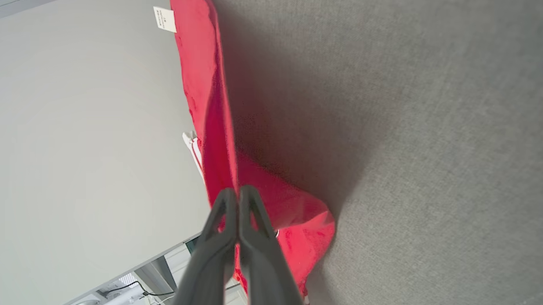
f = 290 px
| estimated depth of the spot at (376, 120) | 6 in |
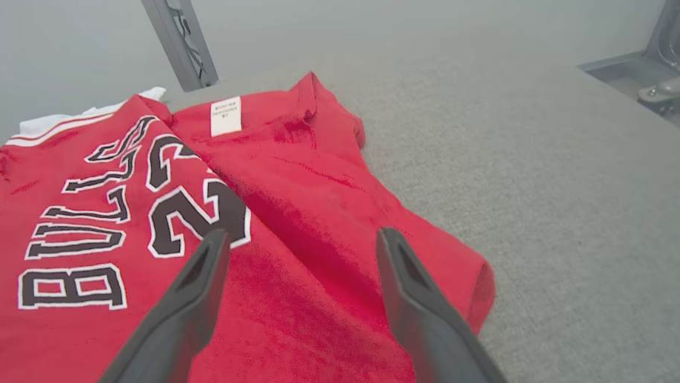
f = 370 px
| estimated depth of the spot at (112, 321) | 6 in |
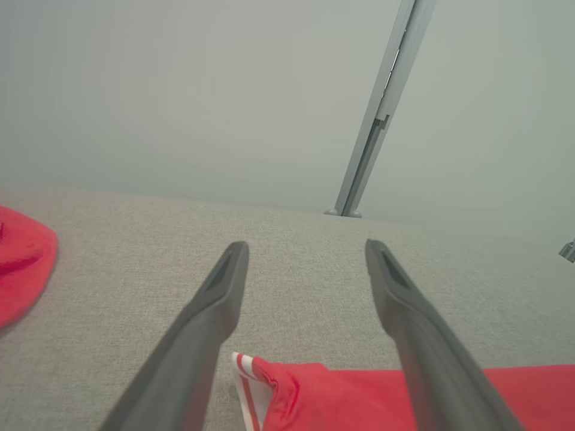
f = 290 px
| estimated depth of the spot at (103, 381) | 7 in |
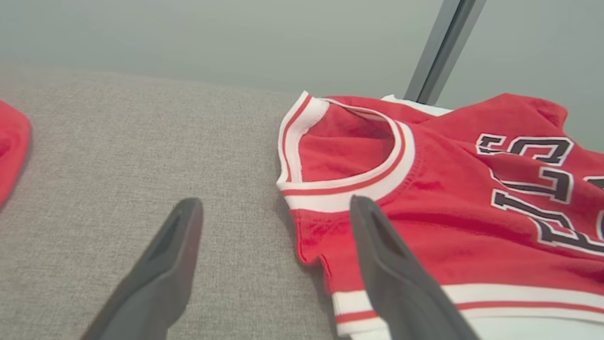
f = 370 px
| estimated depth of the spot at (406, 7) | 23 in |
